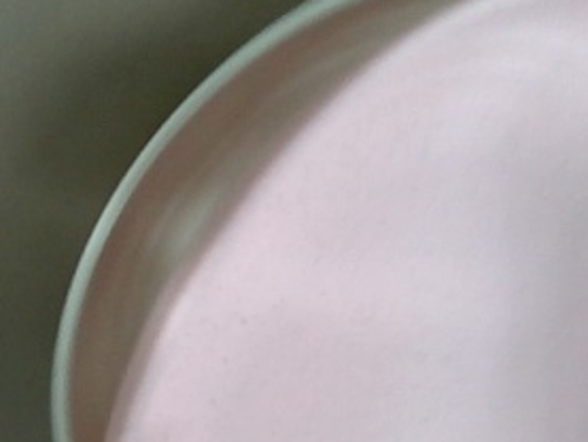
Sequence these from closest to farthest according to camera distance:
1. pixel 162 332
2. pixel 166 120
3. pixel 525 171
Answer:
pixel 162 332 < pixel 525 171 < pixel 166 120

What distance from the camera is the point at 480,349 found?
174 mm

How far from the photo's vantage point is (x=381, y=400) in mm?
167

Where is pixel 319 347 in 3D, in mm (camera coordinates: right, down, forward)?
(5, 24, 158)

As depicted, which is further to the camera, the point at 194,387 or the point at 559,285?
the point at 559,285

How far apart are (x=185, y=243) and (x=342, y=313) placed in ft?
0.111

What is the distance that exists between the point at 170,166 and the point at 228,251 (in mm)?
24

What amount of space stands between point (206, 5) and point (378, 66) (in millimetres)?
51

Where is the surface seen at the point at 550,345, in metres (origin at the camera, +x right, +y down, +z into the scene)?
(0.053, 0.027, 0.181)

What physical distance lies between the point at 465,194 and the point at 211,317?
0.052 metres

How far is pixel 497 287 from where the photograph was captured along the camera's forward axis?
0.559 feet

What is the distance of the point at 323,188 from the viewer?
0.148 meters

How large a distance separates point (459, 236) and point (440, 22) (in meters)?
0.040

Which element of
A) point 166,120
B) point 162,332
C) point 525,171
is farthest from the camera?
point 166,120

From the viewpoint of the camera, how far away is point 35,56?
0.560 feet

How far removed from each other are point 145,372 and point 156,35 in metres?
0.074

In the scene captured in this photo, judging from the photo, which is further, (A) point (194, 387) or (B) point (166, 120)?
(B) point (166, 120)

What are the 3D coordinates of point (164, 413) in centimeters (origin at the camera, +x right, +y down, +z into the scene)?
(-2.3, 3.5, 14.5)

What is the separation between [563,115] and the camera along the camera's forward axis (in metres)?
0.161

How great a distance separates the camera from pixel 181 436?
0.148 m

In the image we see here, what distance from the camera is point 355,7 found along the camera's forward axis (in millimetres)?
181

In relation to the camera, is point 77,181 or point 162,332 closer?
point 162,332

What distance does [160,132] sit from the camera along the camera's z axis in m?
0.168
